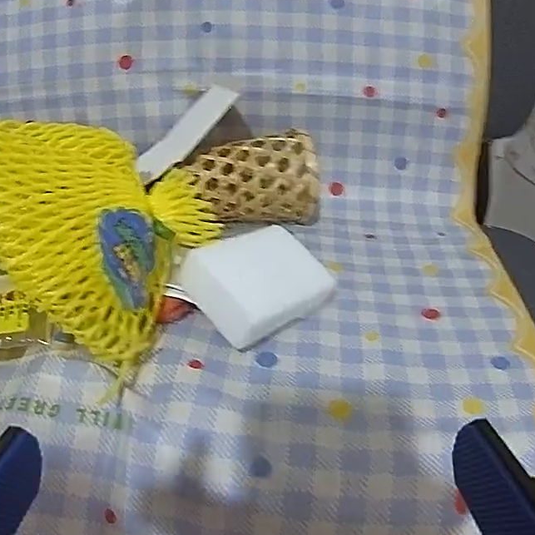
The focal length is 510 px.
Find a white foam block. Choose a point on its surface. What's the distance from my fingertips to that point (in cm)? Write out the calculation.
Where the fingertips would meet: at (248, 432), depth: about 12.9 cm
White foam block: at (252, 283), depth: about 33.8 cm
Ahead = object depth - fingertip depth = 33.8 - 12.9 = 20.9 cm
Right of the fingertips: about 0.4 cm
Down from the fingertips: about -4.2 cm
Distance = sqrt(ahead^2 + right^2 + down^2) = sqrt(20.9^2 + 0.4^2 + (-4.2)^2) = 21.3 cm
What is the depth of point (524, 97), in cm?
47.3
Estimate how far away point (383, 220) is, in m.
0.529
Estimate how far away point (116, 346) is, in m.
0.304
